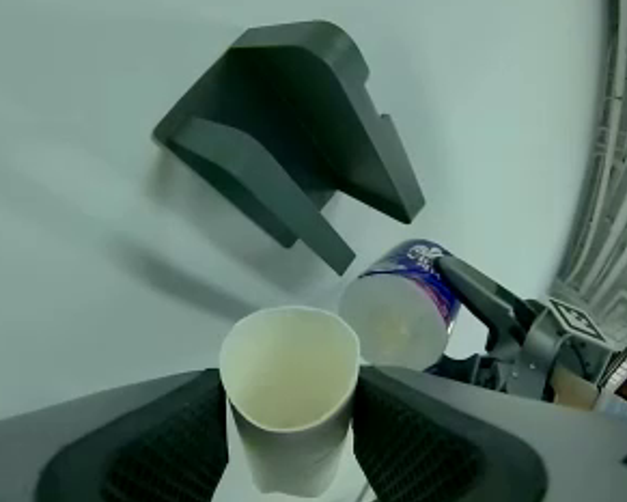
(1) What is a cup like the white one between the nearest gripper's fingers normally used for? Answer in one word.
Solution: Drinking
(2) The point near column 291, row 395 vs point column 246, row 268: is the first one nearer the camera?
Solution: yes
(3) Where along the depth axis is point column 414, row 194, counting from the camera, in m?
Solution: approx. 0.236 m
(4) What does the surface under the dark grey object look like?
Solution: A smooth, pale surface
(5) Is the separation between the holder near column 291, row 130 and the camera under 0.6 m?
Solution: yes
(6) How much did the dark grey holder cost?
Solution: I can't tell its price from the photo.
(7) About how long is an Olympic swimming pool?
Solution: 50 metres
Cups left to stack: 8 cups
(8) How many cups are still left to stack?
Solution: 8 cups
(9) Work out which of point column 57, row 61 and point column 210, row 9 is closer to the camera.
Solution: point column 57, row 61
